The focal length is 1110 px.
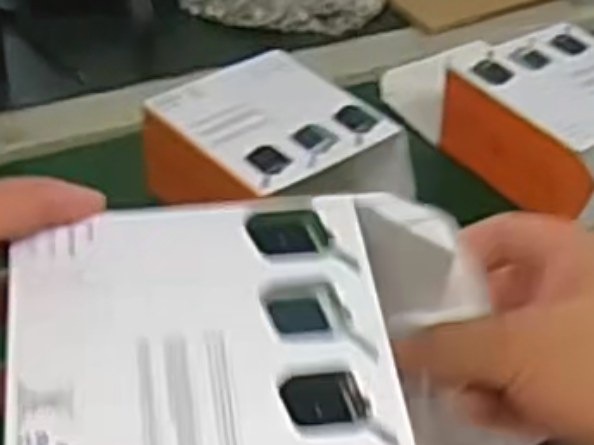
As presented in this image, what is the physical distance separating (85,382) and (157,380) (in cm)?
2.0

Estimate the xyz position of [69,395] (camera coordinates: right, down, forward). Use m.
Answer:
(-0.063, 0.048, 0.311)

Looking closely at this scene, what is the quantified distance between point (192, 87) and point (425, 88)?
178mm

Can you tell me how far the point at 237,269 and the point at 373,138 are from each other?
266 millimetres

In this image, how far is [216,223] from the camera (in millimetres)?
356

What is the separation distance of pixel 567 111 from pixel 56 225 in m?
0.366

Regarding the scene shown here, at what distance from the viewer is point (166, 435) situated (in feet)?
0.998

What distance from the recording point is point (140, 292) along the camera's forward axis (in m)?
0.336

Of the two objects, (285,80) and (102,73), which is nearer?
(285,80)

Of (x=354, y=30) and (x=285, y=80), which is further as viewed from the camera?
(x=354, y=30)

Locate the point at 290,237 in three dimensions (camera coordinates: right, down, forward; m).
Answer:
(-0.002, 0.005, 0.354)

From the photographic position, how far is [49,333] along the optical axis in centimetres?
32.4

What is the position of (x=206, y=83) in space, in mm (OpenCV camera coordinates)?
(-52, -80, 640)

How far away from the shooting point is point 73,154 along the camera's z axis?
68.7 centimetres

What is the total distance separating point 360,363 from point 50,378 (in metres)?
0.087

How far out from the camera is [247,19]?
803mm

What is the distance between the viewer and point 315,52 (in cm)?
80.5

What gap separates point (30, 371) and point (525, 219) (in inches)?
7.86

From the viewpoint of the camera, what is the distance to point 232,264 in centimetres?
34.5

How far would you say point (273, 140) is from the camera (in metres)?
0.590
